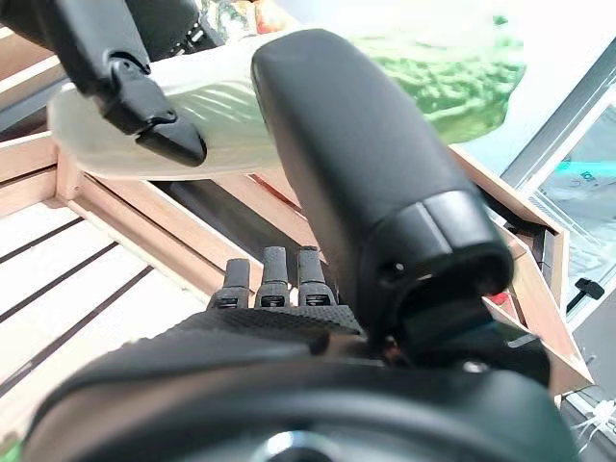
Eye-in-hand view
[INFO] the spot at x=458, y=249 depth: 2.0 in
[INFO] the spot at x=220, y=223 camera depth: 19.0 in
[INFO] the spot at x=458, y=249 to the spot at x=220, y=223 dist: 18.1 in
